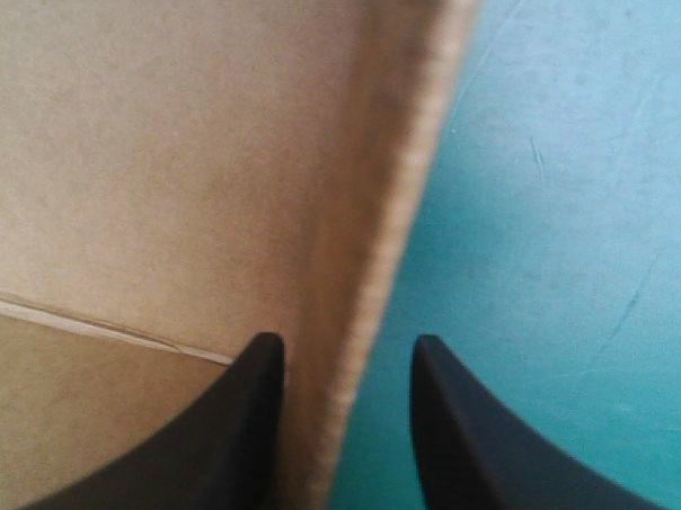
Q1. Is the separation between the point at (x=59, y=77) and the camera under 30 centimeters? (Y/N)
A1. Y

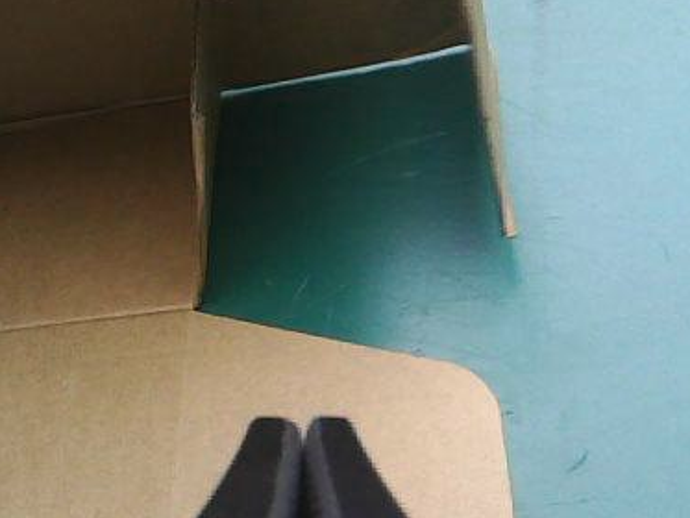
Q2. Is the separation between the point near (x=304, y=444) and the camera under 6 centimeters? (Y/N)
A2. N

